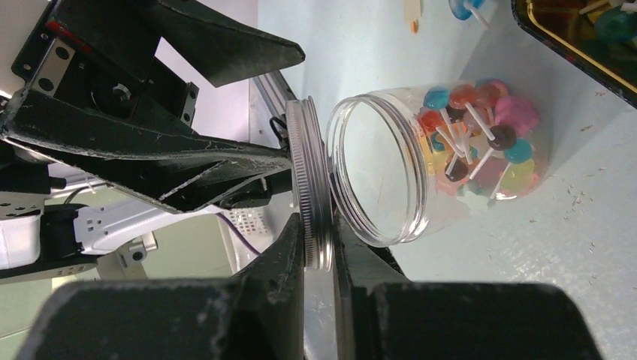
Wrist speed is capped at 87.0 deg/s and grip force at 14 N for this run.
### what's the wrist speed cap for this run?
87.0 deg/s

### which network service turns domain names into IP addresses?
DNS

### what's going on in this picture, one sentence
A dark robot gripper holds a round silver lid by the open mouth of a clear jar lying on its side with colorful lollipops inside, on a light surface.

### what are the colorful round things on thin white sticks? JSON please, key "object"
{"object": "lollipops"}

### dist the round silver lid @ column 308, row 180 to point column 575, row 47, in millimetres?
About 112 mm

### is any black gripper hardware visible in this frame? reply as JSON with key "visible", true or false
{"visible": true}

